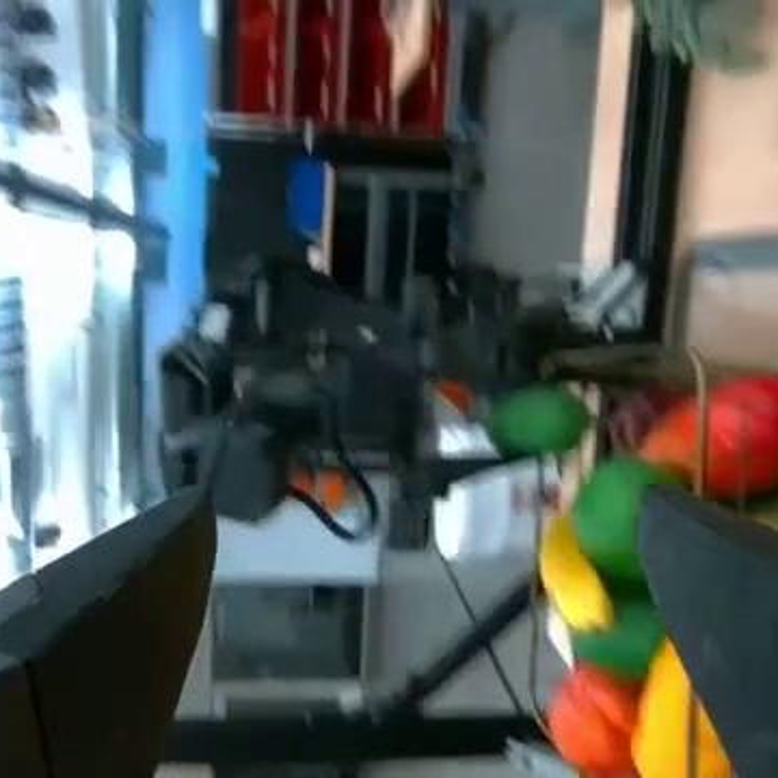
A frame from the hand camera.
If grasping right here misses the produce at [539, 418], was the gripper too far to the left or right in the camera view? Left
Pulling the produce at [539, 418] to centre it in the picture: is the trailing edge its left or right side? Right
